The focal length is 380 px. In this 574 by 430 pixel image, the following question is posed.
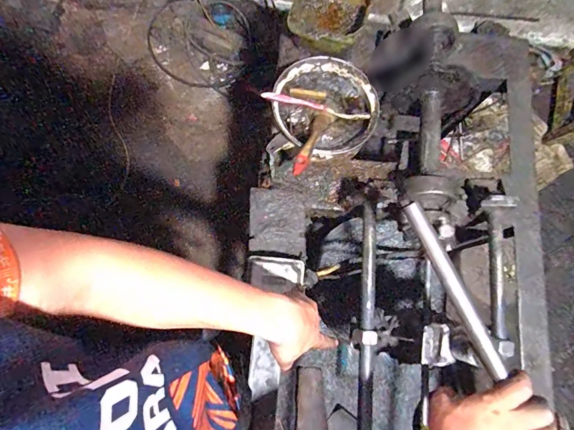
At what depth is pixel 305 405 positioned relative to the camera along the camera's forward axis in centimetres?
95.9

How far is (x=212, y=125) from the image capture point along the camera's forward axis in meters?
1.47

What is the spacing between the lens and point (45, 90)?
140.8 cm

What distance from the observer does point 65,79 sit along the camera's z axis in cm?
142.6

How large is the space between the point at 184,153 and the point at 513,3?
1.34 meters

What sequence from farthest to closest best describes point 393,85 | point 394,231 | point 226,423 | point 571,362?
1. point 571,362
2. point 394,231
3. point 393,85
4. point 226,423

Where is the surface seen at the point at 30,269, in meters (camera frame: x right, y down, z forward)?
(-0.188, 0.040, 0.278)

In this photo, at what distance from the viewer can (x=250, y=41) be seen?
1.47 metres

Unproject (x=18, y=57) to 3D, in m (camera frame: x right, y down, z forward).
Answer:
(-0.999, -0.587, 1.416)

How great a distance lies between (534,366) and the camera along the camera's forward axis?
0.63m

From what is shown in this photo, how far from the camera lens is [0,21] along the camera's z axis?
149.8 cm

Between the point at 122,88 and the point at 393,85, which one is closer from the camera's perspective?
the point at 393,85

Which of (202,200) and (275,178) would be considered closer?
(275,178)

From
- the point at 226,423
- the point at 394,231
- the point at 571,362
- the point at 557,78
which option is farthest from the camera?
the point at 557,78

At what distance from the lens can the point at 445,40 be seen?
68.3 centimetres

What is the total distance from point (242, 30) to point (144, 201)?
0.76 meters

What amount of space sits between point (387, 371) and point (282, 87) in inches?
29.72

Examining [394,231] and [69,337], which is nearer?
[69,337]

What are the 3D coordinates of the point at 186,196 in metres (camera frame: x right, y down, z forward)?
(-0.381, -0.069, 1.426)

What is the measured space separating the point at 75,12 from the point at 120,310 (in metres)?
1.63

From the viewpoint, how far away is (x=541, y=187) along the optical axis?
147.4 cm

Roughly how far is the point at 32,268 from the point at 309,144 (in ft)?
1.36

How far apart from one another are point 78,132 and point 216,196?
56.2 centimetres
